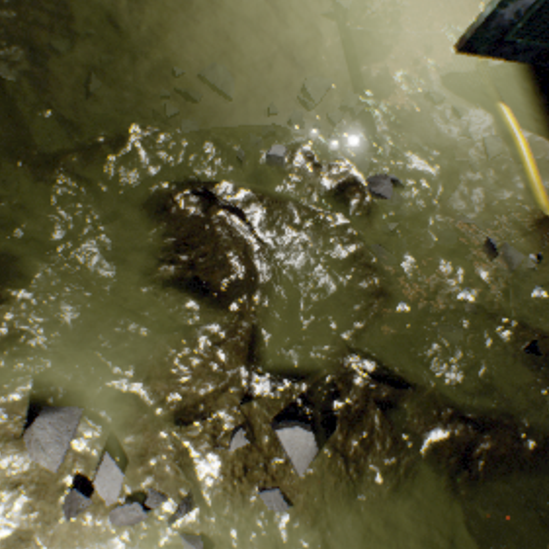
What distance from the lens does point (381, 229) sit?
3714 millimetres

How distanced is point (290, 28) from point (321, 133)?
0.94 meters

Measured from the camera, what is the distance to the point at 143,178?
11.1ft

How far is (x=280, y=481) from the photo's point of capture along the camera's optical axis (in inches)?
110

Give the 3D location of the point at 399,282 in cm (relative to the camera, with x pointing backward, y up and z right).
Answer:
(-362, -4, 73)

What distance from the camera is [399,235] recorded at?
393cm

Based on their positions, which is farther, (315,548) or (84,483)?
(315,548)

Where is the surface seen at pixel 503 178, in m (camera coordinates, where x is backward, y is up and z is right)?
(-4.37, 0.68, 1.61)

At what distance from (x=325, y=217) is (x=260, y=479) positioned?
1.46 m

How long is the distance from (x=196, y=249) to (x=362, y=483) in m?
1.37

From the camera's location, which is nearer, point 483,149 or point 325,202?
point 325,202

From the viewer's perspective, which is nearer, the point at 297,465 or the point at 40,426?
the point at 40,426

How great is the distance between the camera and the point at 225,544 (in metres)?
2.72

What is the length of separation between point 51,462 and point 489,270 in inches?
112

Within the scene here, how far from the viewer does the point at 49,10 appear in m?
3.75

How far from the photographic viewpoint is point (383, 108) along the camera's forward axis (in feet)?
14.5

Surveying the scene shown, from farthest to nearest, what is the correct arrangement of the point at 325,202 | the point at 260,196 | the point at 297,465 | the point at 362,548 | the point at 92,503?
the point at 325,202 > the point at 260,196 > the point at 362,548 > the point at 297,465 > the point at 92,503

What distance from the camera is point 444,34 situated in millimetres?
4841

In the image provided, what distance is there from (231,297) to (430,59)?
282 cm

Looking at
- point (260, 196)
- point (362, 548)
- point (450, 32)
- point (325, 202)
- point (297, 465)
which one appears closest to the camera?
point (297, 465)

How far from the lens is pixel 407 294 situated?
3643mm

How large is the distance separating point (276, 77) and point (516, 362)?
8.12 ft

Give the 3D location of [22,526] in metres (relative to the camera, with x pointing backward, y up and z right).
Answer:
(-2.34, -0.93, -0.93)
